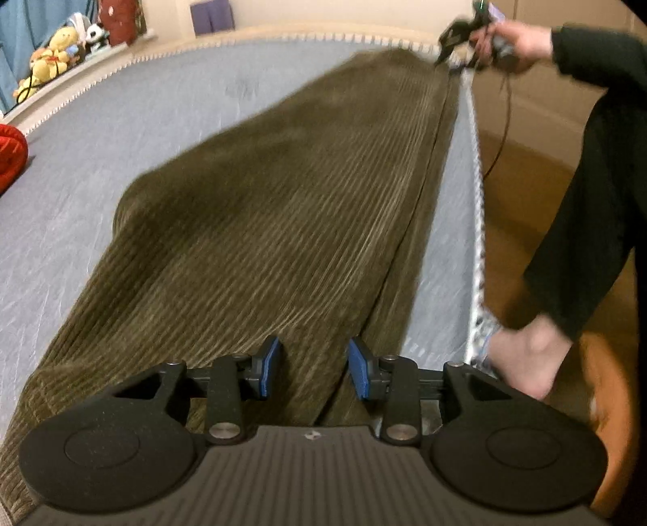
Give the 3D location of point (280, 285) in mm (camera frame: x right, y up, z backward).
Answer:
(-24, -9, -191)

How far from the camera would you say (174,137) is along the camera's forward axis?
364 mm

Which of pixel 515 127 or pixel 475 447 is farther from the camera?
pixel 515 127

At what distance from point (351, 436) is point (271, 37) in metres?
1.188

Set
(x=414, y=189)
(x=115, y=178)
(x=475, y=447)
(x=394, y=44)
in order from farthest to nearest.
(x=394, y=44) → (x=115, y=178) → (x=414, y=189) → (x=475, y=447)

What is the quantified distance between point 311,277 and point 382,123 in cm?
23.5

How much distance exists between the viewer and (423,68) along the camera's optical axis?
47.1 centimetres

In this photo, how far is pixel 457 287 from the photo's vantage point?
193mm

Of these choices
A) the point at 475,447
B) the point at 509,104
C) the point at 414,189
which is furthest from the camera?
the point at 509,104

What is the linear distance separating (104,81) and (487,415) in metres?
1.568

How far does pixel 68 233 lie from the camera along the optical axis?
0.260m

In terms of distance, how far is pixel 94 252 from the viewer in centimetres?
23.5

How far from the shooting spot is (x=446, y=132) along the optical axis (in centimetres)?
32.4

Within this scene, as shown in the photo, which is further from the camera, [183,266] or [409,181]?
[409,181]

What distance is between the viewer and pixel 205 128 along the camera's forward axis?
368 millimetres

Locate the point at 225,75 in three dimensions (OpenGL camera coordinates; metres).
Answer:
(-0.206, 0.435, -0.541)

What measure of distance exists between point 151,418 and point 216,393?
22mm

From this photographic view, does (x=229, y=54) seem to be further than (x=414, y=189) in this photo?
Yes

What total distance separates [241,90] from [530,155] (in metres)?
1.311

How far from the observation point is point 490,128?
1080 millimetres

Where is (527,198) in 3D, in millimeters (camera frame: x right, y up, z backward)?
(777, 273, -898)

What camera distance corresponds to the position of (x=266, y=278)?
0.194 m

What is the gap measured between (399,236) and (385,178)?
2.86 inches
